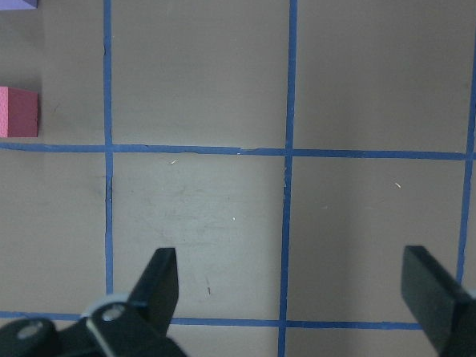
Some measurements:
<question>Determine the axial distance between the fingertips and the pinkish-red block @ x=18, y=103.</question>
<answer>30.8 cm</answer>
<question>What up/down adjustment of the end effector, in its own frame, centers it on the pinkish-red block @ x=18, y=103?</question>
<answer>4.8 cm up</answer>
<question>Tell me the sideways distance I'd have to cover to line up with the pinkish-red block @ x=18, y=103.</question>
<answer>31.8 cm to the left</answer>
